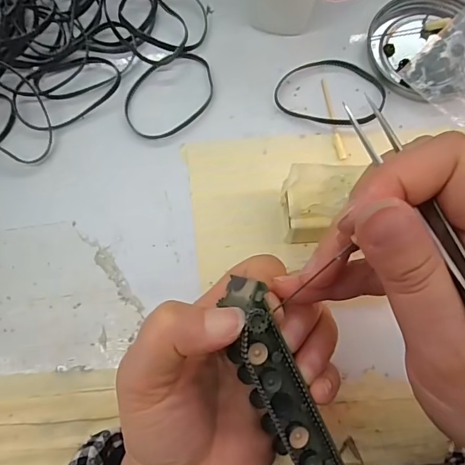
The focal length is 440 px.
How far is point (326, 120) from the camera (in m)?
0.283
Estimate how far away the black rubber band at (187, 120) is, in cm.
28.9
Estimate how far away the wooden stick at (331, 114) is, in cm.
28.1
